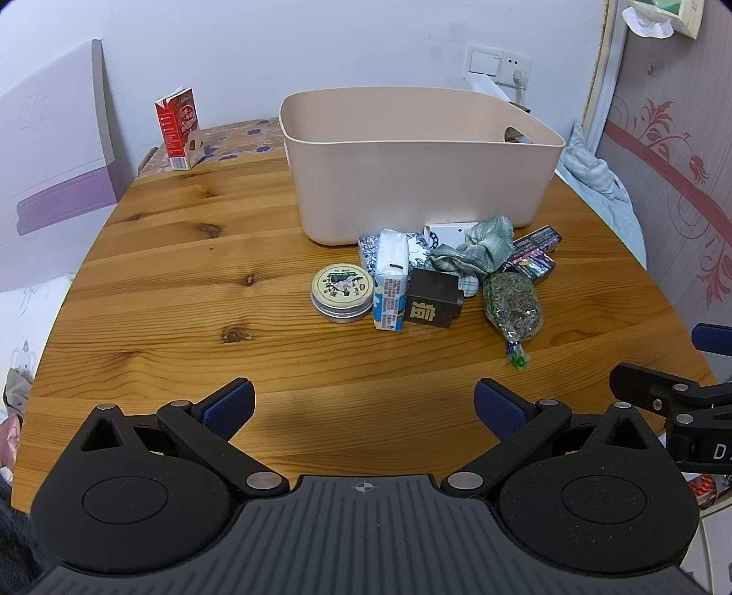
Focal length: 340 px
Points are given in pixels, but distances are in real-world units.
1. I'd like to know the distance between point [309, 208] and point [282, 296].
I get 3.2 inches.
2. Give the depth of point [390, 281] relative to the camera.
Roughly 9.0 inches.
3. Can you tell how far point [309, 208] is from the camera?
That's 11.6 inches.
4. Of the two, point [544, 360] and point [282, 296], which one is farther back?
Looks like point [282, 296].
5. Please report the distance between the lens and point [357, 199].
The camera is 11.2 inches from point [357, 199].
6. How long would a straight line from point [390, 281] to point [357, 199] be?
Roughly 3.8 inches.
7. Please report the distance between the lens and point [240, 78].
21.7 inches.
